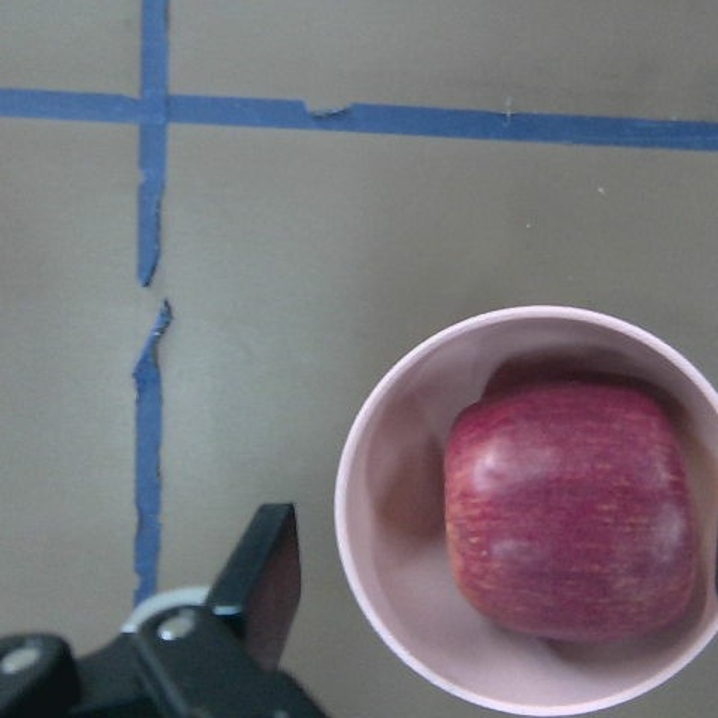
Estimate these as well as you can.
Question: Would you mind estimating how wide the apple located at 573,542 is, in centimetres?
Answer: Looks like 7 centimetres.

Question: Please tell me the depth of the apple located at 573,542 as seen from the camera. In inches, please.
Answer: Maybe 7 inches.

